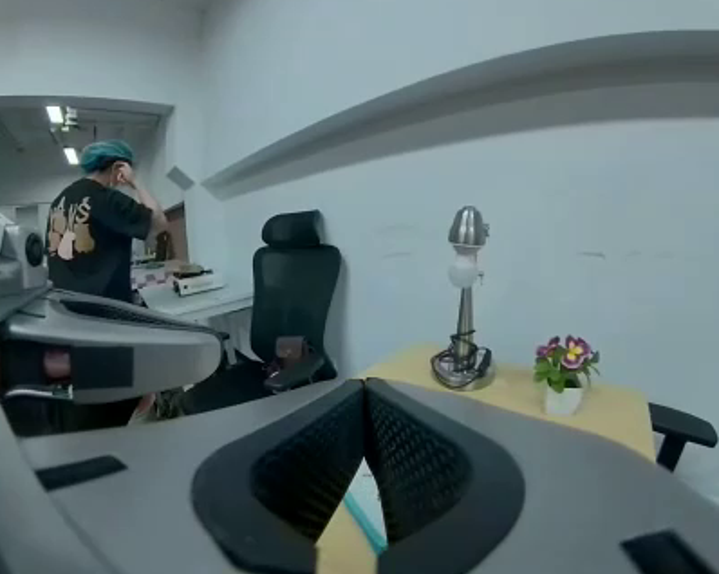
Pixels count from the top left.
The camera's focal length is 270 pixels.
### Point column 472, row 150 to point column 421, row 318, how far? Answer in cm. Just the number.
60.3

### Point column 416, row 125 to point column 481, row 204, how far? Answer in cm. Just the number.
35.9

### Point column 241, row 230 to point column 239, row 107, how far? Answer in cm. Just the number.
82.5

